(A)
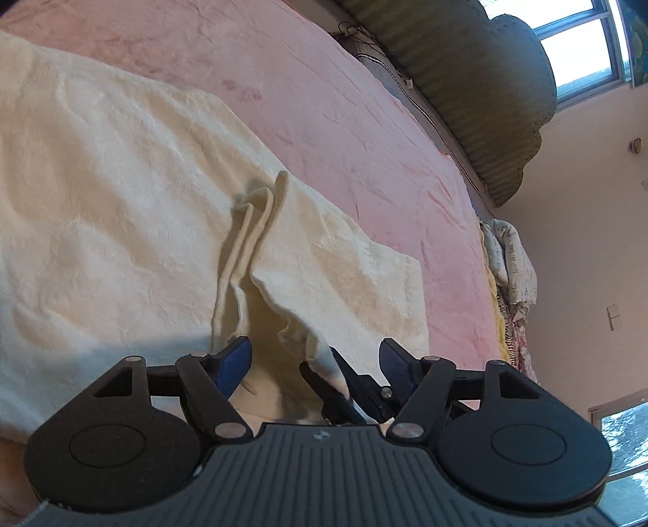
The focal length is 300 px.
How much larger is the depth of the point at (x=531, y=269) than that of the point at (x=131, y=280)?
I'd say 931 mm.
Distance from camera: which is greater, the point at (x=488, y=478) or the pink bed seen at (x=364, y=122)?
the pink bed seen at (x=364, y=122)
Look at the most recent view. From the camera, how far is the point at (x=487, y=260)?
It's about 869 mm away.
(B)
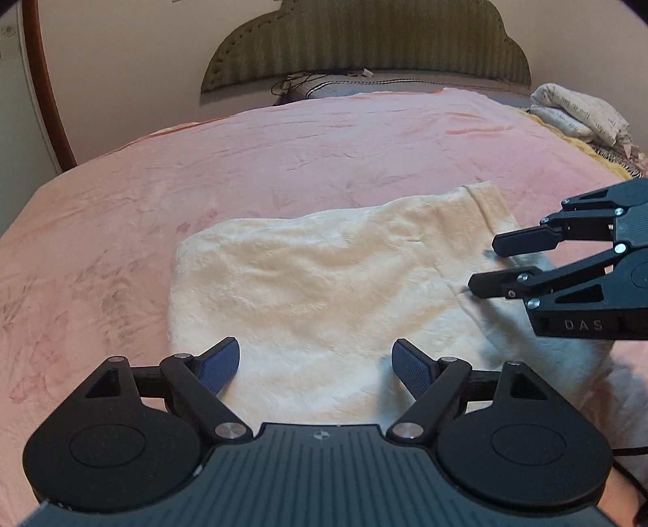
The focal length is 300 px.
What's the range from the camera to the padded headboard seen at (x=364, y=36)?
Estimated at 1088 mm.
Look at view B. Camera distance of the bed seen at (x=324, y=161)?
381 mm, roughly.
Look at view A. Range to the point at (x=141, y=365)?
Depth: 85 mm.
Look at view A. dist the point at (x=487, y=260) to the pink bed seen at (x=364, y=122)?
That's roughly 659 mm.
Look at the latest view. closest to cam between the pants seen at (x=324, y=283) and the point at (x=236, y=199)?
I'd say the pants seen at (x=324, y=283).
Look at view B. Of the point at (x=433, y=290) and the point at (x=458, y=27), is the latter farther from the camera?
yes
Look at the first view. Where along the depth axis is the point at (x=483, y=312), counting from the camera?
618 mm, roughly.
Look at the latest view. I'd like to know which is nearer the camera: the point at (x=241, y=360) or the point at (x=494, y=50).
It looks like the point at (x=241, y=360) is nearer.
